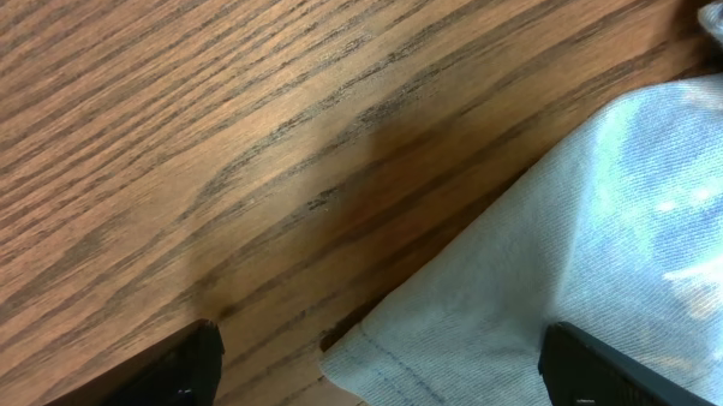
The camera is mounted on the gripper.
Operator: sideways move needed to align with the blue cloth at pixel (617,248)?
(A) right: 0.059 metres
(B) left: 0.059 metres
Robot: (A) right: 0.059 metres
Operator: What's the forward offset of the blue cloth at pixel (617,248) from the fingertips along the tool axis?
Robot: 0.012 metres
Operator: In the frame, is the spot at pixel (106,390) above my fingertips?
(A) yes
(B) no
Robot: (B) no
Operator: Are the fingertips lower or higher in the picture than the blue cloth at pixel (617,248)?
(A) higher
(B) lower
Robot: (B) lower
